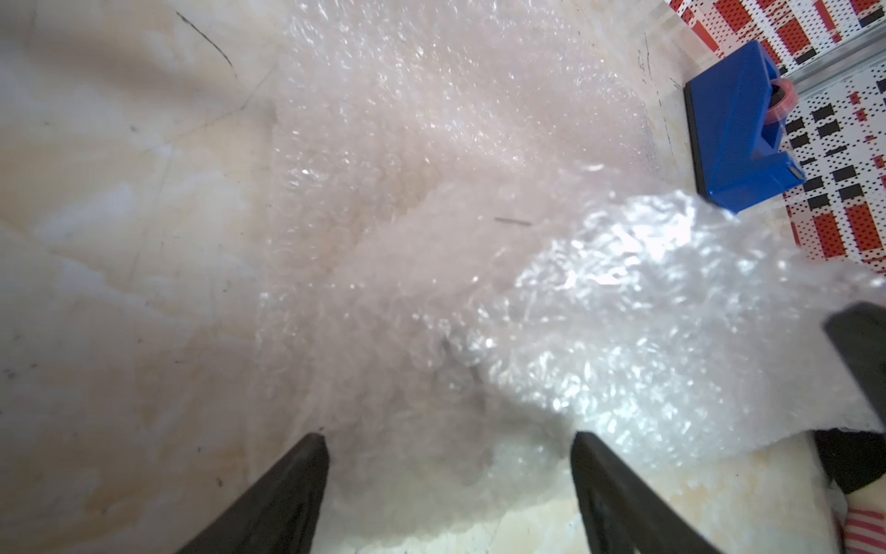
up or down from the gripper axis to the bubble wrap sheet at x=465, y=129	Up.
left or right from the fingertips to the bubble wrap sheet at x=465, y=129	Right.
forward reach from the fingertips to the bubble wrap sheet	5 inches.
